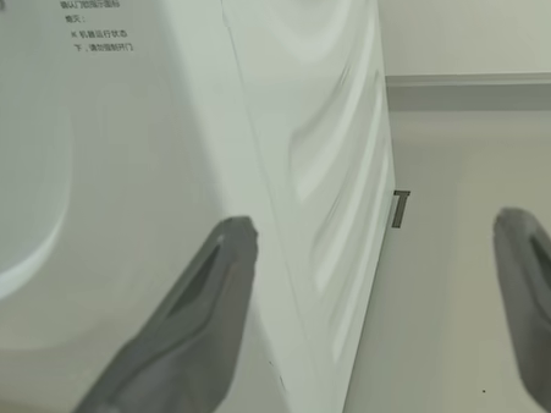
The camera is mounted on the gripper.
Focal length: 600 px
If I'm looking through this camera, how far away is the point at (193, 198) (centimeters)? 31.7cm.
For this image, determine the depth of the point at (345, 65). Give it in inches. 19.8in.
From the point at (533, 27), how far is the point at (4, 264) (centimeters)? 65.3cm.
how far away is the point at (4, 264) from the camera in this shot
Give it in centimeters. 42.8cm.
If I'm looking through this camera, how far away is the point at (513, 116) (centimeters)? 82.4cm.
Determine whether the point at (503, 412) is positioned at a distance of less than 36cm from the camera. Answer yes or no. No.
